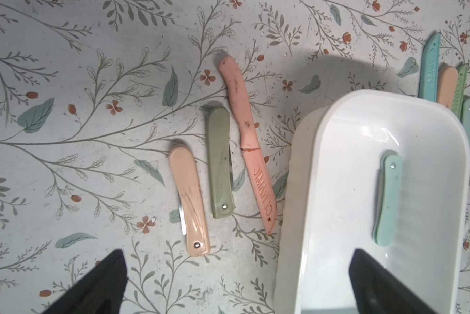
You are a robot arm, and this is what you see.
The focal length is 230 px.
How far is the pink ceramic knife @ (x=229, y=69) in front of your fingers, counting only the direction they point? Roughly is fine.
approximately 0.16 meters

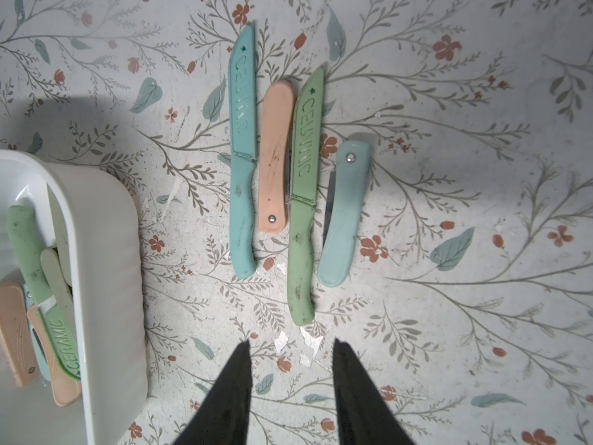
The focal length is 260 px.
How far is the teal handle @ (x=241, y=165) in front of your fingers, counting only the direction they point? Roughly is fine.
approximately 0.12 meters

